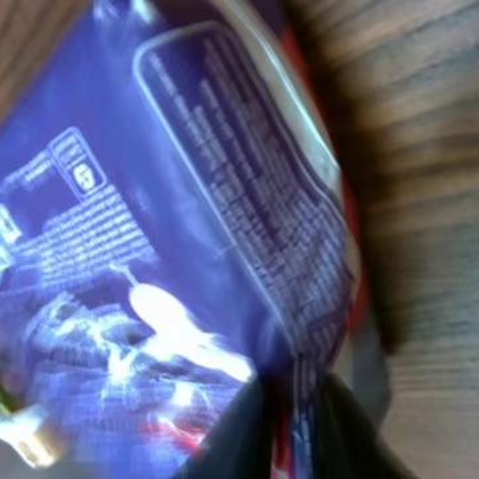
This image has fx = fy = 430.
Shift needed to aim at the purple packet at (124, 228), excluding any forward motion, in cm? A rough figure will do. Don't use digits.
three centimetres left; four centimetres up

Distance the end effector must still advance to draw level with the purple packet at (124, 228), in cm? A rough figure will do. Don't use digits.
one centimetre

